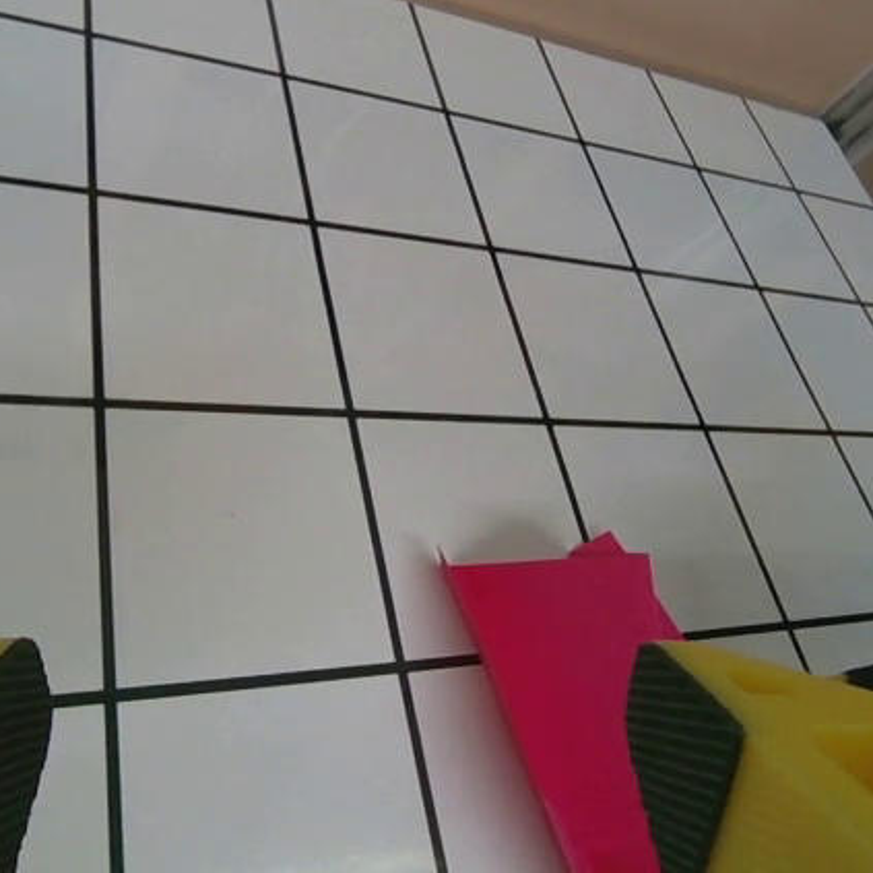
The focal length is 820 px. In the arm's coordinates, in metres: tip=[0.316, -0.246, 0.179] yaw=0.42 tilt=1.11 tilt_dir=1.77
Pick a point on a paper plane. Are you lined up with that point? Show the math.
Paper plane: pixel (558, 677)
Where the gripper would land if lowered straight down: (84, 828)
Error right in the image ~ 0.158 m
Error up in the image ~ 0.054 m
Image right, in the arm's axes = (cos(yaw), sin(yaw)) = (cos(0.42), sin(0.42)) = (0.913, 0.408)
Image up, in the arm's axes = (-sin(yaw), cos(yaw)) = (-0.408, 0.913)
Move = error right * image right + error up * image up = 0.158 * (0.913, 0.408) + 0.054 * (-0.408, 0.913) = (0.122, 0.114) m
Target = tip + move = (0.316, -0.246) + (0.122, 0.114) = (0.438, -0.132) m
Length of the move = sqrt(0.122**2 + 0.114**2) = 0.167 m
Lined up (within 0.02 m)? 0.167 >= 0.02, so no
